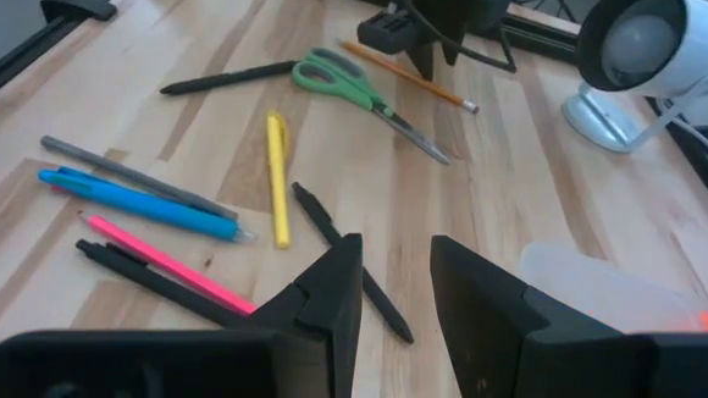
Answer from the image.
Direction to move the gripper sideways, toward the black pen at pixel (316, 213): left.
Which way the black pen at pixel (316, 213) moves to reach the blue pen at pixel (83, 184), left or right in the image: left.
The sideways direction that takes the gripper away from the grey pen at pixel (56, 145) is right.
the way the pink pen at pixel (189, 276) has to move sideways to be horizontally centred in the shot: right.
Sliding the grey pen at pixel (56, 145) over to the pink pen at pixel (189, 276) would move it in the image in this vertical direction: down.
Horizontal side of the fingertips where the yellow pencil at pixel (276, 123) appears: left
